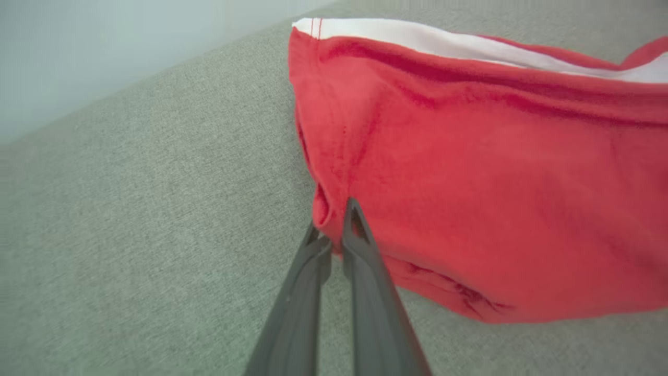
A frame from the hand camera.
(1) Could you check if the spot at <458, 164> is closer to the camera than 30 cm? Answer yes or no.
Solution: yes
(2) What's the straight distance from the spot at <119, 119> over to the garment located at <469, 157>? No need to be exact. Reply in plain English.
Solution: Straight-line distance, the spot at <119, 119> to the garment located at <469, 157>: 25 cm.
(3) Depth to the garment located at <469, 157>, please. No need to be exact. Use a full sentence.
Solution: The garment located at <469, 157> sits 15 cm from the camera.
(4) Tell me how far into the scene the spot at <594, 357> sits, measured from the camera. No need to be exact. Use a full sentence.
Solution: From the viewpoint of this photo, the spot at <594, 357> is 12 cm away.
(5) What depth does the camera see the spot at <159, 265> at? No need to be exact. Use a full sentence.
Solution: Along the camera's viewing axis, the spot at <159, 265> is 14 cm out.
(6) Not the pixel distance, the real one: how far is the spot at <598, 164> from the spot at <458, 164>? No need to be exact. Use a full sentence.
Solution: Going straight from the spot at <598, 164> to the spot at <458, 164> covers 8 cm.
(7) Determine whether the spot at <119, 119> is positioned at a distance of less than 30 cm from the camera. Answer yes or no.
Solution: yes
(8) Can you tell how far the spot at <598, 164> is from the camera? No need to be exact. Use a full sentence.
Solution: In camera coordinates, the spot at <598, 164> has a depth of 14 cm.
